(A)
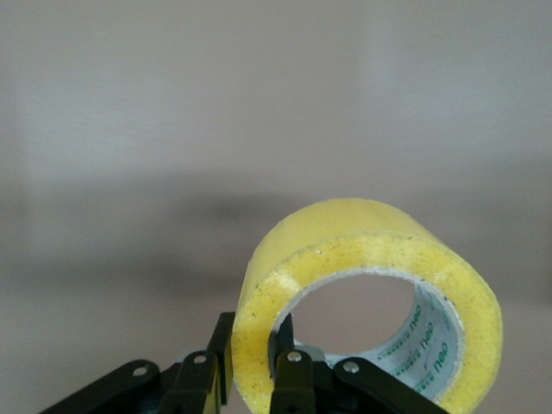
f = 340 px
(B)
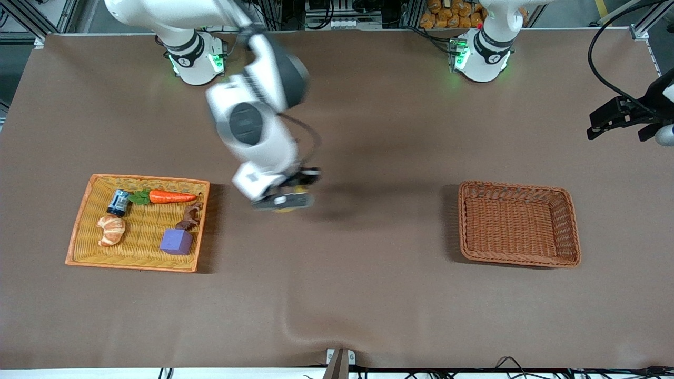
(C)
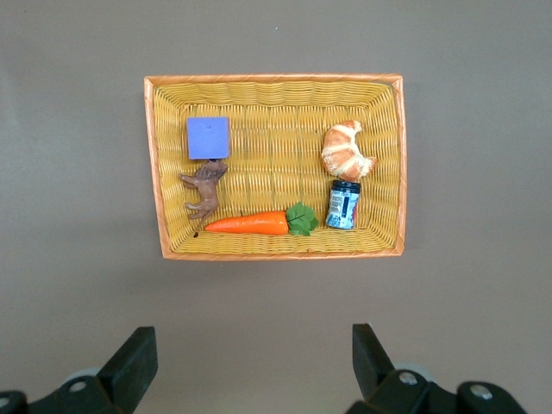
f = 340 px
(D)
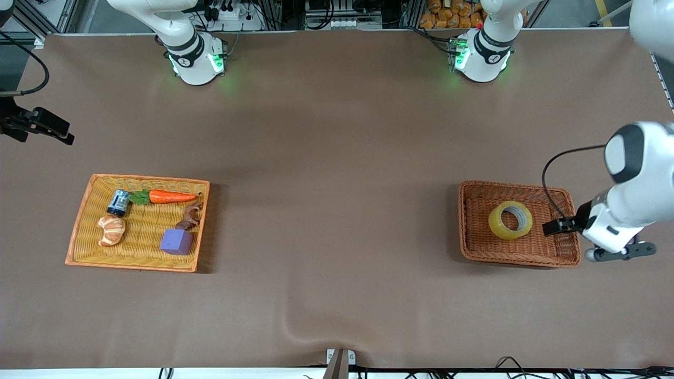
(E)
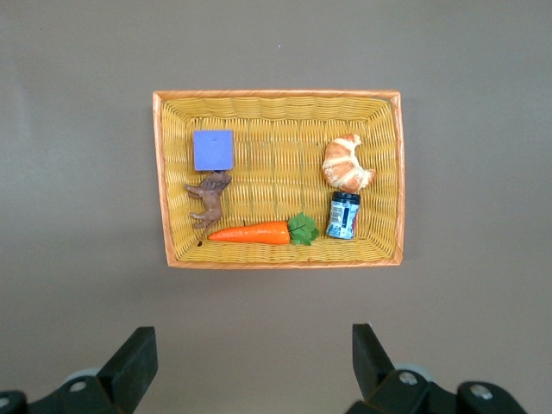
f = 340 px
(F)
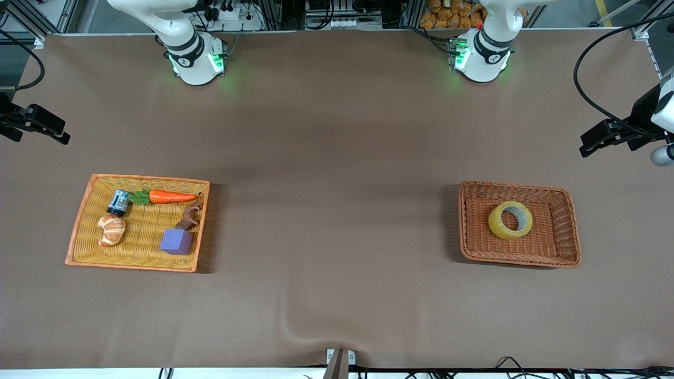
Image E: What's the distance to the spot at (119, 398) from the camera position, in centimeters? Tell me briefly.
Estimated at 11.4 cm.
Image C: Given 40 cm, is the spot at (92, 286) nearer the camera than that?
No
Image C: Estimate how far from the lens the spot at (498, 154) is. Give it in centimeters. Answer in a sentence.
The spot at (498, 154) sits about 58.6 cm away.
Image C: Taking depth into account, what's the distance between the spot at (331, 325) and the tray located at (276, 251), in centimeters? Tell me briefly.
Around 19.4 cm.
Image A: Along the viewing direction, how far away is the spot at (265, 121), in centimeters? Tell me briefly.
35.8 cm or so.
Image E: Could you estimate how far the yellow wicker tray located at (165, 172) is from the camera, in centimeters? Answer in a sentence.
I'd say 53.2 cm.
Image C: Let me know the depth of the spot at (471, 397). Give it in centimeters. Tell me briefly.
About 9.3 cm from the camera.
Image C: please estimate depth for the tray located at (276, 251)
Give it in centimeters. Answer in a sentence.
Its depth is about 54.7 cm.
